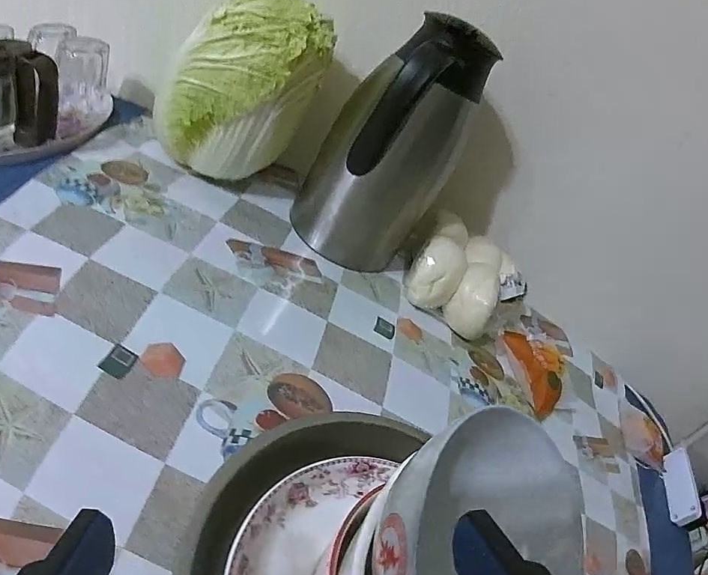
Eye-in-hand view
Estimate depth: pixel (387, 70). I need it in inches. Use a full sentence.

The z-distance from the camera to pixel (387, 70) is 15.5 in.

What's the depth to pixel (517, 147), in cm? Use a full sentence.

Pixel (517, 147) is at a depth of 52.9 cm.

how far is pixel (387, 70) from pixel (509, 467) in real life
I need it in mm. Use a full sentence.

The real-world distance between pixel (509, 467) and pixel (387, 70) is approximately 356 mm.

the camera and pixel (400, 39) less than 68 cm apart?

Yes.

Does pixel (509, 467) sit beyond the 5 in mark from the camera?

Yes.

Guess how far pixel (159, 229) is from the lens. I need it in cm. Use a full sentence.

The depth of pixel (159, 229) is 39.2 cm.

